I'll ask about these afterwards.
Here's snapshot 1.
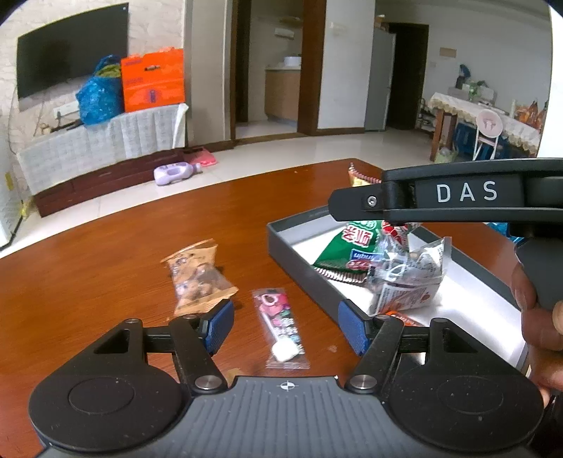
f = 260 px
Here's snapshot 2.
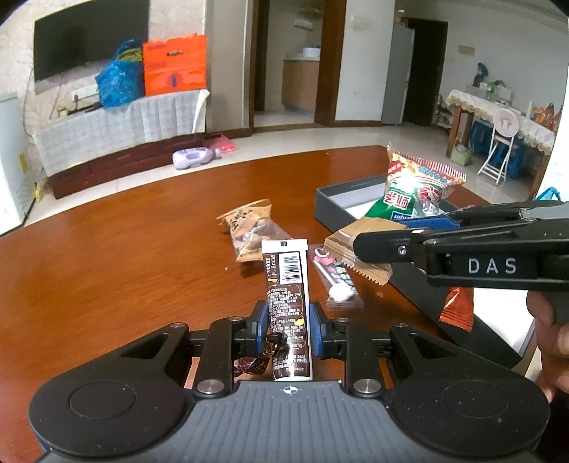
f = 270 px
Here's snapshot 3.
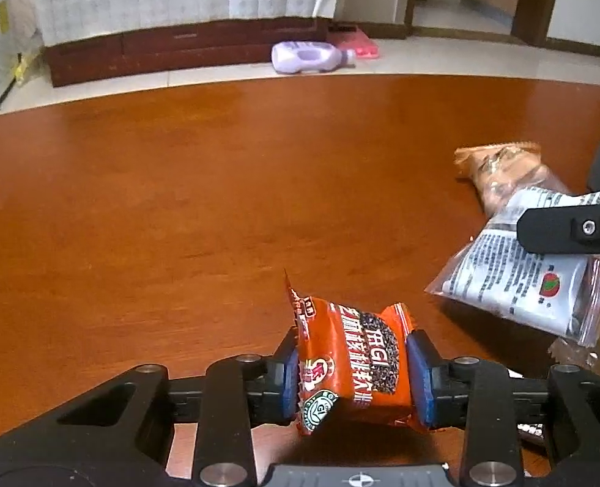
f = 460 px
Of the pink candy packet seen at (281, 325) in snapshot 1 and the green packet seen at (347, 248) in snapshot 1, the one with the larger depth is the green packet.
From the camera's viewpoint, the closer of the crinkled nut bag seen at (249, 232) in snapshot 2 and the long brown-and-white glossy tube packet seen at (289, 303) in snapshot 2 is the long brown-and-white glossy tube packet.
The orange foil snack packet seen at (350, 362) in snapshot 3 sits 124 mm from the camera.
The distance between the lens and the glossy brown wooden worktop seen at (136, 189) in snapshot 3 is 303 mm.
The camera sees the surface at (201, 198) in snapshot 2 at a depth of 384 mm.
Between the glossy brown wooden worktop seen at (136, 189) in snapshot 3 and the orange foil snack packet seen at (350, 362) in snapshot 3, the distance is 230 mm.
